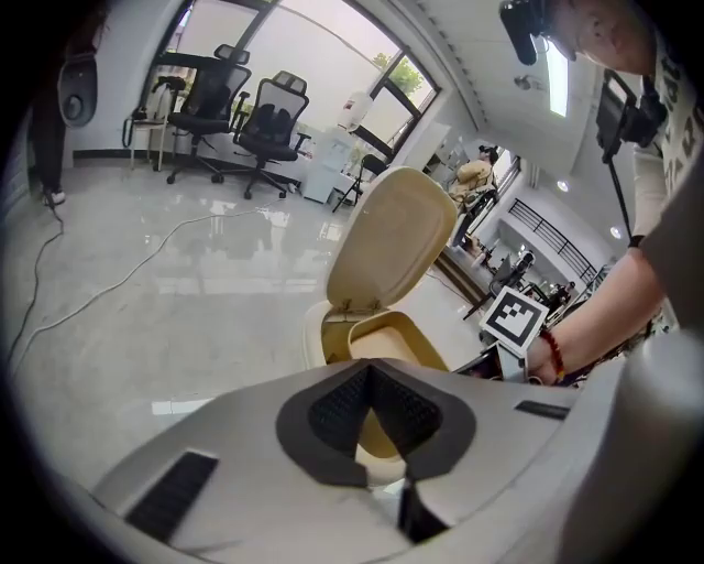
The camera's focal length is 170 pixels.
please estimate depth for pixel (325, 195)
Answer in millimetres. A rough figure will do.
The z-distance from the camera to pixel (325, 195) is 1735 millimeters.
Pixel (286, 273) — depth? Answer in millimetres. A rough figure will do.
The z-distance from the camera to pixel (286, 273) is 785 millimeters.
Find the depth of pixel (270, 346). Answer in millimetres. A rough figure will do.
From the lens, pixel (270, 346) is about 507 millimeters away.
